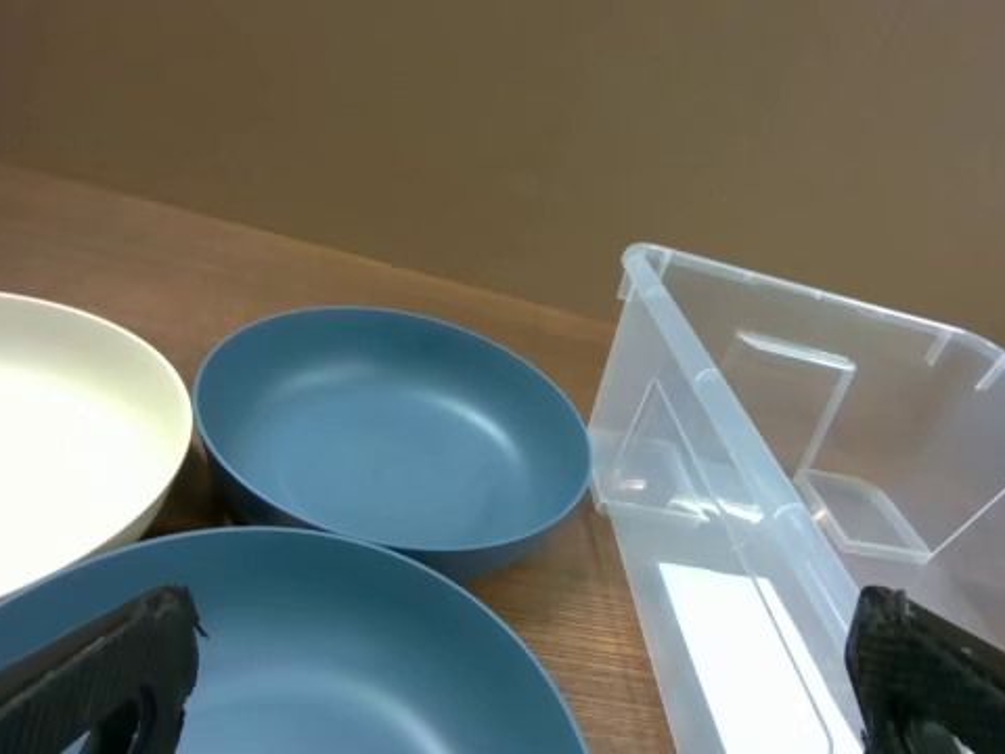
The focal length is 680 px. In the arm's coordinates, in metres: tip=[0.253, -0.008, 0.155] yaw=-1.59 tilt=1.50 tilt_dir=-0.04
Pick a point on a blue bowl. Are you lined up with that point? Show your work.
Blue bowl: at (396, 438)
Spot straight below the gripper: below the picture
Offset right in the picture: about -0.029 m
Offset up in the picture: about 0.256 m
Picture right, in the arm's axes = (cos(yaw), sin(yaw)) = (cos(-1.59), sin(-1.59)) = (-0.019, -1.000)
Picture up, in the arm's axes = (-sin(yaw), cos(yaw)) = (1.000, -0.019)
Move = offset right * picture right + offset up * picture up = -0.029 * (-0.019, -1.000) + 0.256 * (1.000, -0.019) = (0.257, 0.024) m
New position = tip + move = (0.253, -0.008) + (0.257, 0.024) = (0.510, 0.016) m
Length of the move = sqrt(0.257^2 + 0.024^2) = 0.258 m
Lined up (within 0.02 m)? 0.258 >= 0.02, so no
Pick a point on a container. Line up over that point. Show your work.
Container: at (840, 451)
Spot straight below the gripper: below the picture
Offset right in the picture: about 0.262 m
Offset up in the picture: about 0.312 m
Picture right, in the arm's axes = (cos(yaw), sin(yaw)) = (cos(-1.59), sin(-1.59)) = (-0.019, -1.000)
Picture up, in the arm's axes = (-sin(yaw), cos(yaw)) = (1.000, -0.019)
Move = offset right * picture right + offset up * picture up = 0.262 * (-0.019, -1.000) + 0.312 * (1.000, -0.019) = (0.307, -0.268) m
New position = tip + move = (0.253, -0.008) + (0.307, -0.268) = (0.560, -0.276) m
Length of the move = sqrt(0.307^2 + (-0.268)^2) = 0.408 m
Lined up already (within 0.02 m)? 0.408 >= 0.02, so no
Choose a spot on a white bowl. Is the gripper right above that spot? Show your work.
White bowl: at (26, 407)
Spot straight below the gripper: below the picture
Offset right in the picture: about -0.207 m
Offset up in the picture: about 0.214 m
Picture right, in the arm's axes = (cos(yaw), sin(yaw)) = (cos(-1.59), sin(-1.59)) = (-0.019, -1.000)
Picture up, in the arm's axes = (-sin(yaw), cos(yaw)) = (1.000, -0.019)
Move = offset right * picture right + offset up * picture up = -0.207 * (-0.019, -1.000) + 0.214 * (1.000, -0.019) = (0.218, 0.203) m
New position = tip + move = (0.253, -0.008) + (0.218, 0.203) = (0.471, 0.195) m
Length of the move = sqrt(0.218^2 + 0.203^2) = 0.298 m
Lined up (within 0.02 m)? 0.298 >= 0.02, so no
